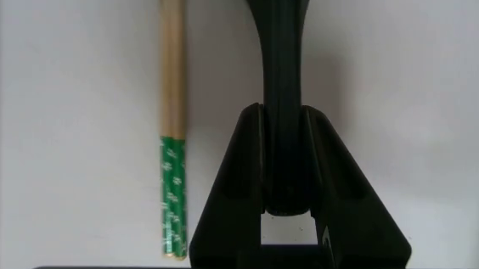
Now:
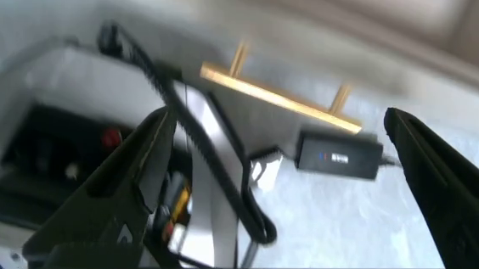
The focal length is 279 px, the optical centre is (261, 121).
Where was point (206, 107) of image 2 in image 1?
out of view
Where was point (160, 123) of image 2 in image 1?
on the gripper
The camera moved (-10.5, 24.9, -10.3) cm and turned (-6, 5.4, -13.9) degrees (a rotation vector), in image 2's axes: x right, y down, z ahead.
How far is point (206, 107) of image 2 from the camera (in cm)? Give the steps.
Match in image 1: out of view, so can't triangulate
Depth ≈ 37.4 cm
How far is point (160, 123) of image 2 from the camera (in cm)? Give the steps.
Match in image 1: it moves with the camera, so can't triangulate
Depth ≈ 10.6 cm
